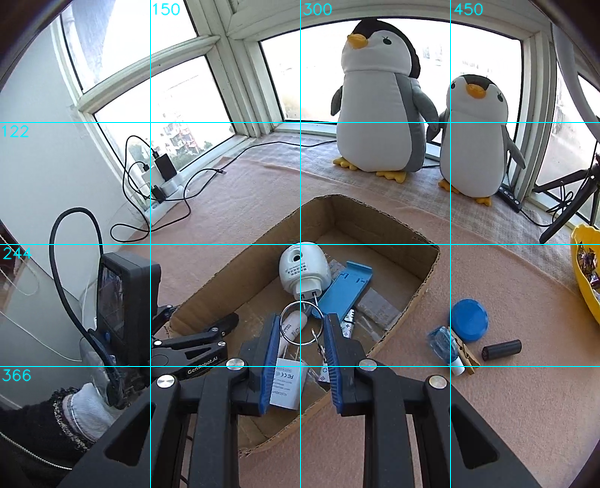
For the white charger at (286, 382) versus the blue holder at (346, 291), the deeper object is the blue holder.
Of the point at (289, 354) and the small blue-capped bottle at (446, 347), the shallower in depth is the small blue-capped bottle at (446, 347).
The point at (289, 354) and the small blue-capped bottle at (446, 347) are 15.9 centimeters apart.
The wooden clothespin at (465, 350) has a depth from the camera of 17.7 centimeters.
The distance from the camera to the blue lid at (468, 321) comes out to 19.3 centimeters.
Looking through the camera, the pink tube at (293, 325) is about 23.1 centimeters away.
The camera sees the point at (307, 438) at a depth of 17.5 centimeters.
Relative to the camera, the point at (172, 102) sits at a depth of 44.9 centimeters.
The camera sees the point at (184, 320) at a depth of 23.5 centimeters.
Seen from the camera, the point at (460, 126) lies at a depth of 24.6 centimeters.
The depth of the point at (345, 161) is 43.2 centimeters.
